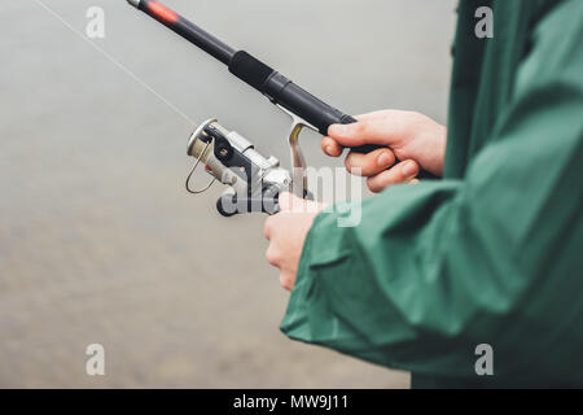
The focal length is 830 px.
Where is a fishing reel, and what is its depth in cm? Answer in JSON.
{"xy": [242, 170], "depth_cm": 80.8}
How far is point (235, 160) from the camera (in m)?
0.813
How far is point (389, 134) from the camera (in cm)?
77.8
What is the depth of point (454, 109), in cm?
57.1
